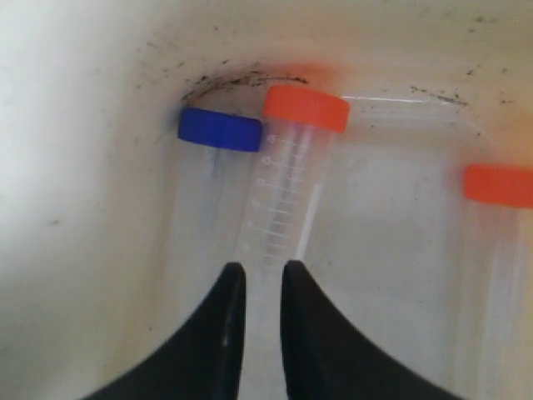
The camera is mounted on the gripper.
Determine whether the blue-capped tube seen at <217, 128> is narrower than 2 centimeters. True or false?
False.
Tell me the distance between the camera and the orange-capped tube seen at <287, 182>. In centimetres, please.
18 centimeters.
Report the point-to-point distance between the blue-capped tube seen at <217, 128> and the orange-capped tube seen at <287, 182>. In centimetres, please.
4 centimeters.
